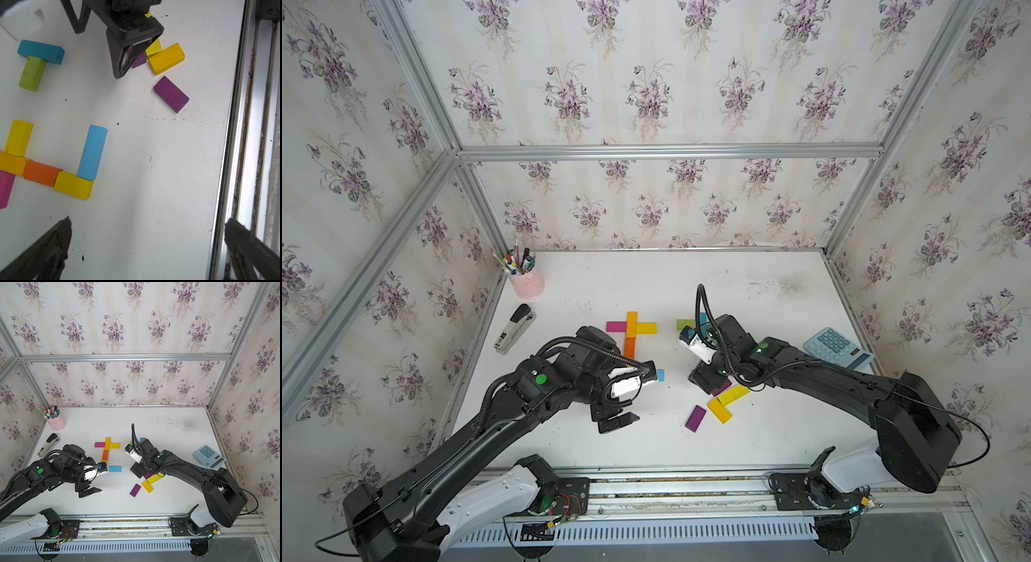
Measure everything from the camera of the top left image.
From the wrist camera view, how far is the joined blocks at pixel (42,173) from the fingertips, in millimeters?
256 millimeters
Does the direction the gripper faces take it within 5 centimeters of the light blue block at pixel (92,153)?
No
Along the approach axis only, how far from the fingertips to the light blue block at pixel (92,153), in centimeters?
16.7 centimeters
